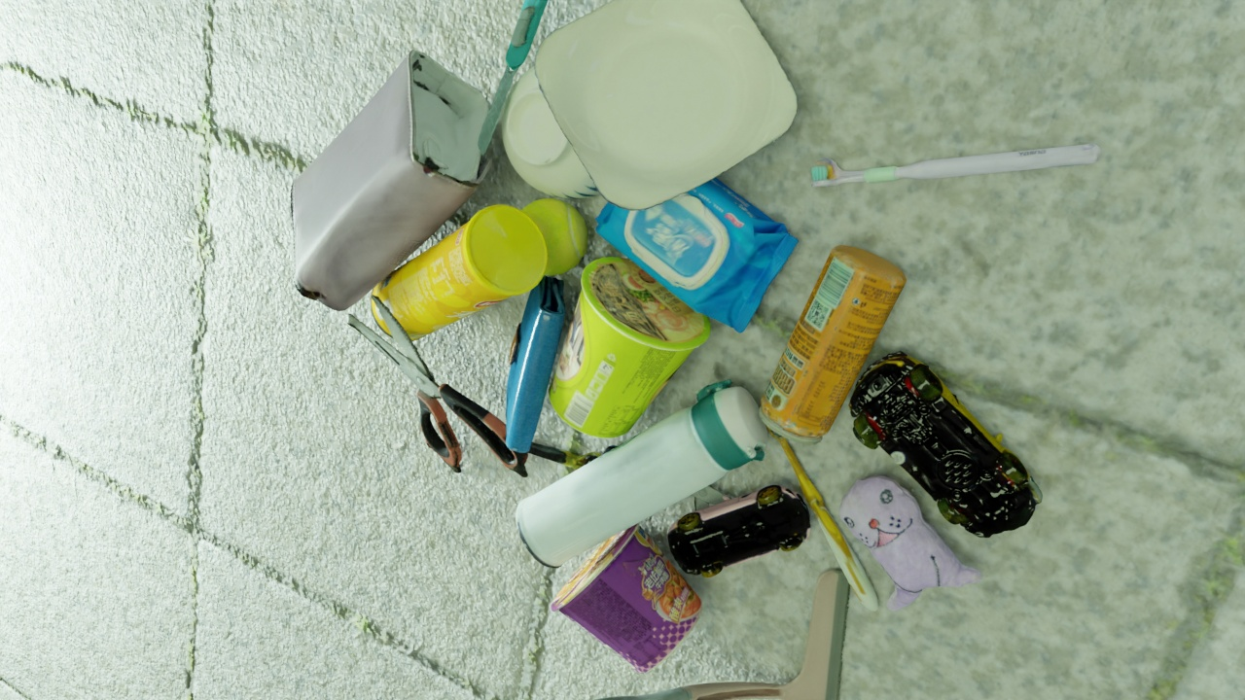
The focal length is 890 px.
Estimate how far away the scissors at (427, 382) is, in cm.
83.3
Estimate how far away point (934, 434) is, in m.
0.639
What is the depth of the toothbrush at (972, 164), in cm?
62.3
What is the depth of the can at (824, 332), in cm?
67.2
